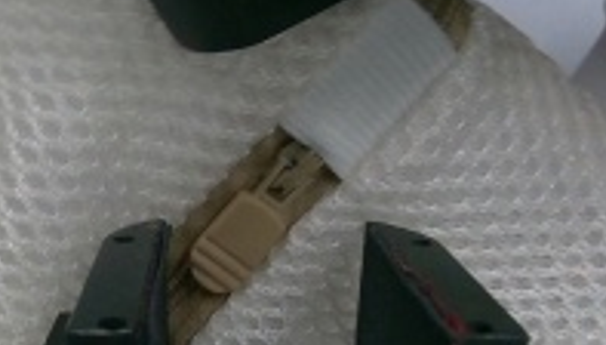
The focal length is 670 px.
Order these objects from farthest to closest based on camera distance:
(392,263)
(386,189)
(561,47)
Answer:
(561,47) → (386,189) → (392,263)

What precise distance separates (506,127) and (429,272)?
0.053m

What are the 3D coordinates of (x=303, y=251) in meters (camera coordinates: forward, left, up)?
(0.121, 0.000, -0.014)

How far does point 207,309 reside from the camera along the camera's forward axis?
4.51 inches

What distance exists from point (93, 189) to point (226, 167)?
2.5cm

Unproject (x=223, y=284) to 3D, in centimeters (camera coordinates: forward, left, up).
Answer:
(11.7, 1.4, -2.0)

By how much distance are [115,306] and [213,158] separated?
0.183ft

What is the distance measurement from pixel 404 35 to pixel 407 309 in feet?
0.205

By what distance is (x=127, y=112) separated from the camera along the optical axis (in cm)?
12.0

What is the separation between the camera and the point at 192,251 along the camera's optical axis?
4.61 inches

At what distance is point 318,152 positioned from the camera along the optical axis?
0.126 meters

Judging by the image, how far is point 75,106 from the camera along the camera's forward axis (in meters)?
0.117

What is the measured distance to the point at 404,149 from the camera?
129mm

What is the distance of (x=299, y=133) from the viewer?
0.126m

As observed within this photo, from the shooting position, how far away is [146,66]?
11.9cm

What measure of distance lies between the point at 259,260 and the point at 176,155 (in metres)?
0.025

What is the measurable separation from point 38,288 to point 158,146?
0.034 metres

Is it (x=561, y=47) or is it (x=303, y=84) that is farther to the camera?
(x=561, y=47)

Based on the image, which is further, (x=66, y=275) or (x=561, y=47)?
(x=561, y=47)

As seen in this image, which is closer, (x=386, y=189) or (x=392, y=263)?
(x=392, y=263)

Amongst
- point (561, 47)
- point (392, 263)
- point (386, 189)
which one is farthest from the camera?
point (561, 47)

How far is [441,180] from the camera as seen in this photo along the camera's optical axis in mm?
131

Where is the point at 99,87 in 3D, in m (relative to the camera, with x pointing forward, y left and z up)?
(0.118, 0.037, 0.015)
